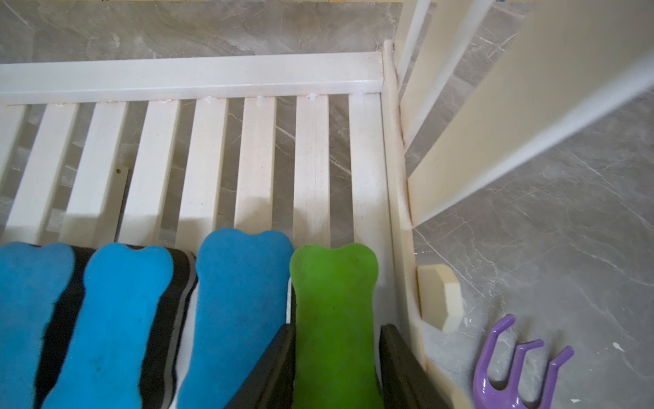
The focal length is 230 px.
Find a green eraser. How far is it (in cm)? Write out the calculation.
Pixel: (334, 290)
Opposite edges: (295, 327), (373, 326)
Size in pixels = sqrt((373 - 295)^2 + (327 - 326)^2) = 78 px
Real size: about 3.0 cm
Distance = focal length * real size / size in pixels = 230 * 3.0 / 78 = 8.8 cm
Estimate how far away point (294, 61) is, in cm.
13.9
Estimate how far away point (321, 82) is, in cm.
13.8
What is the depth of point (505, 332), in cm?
23.0
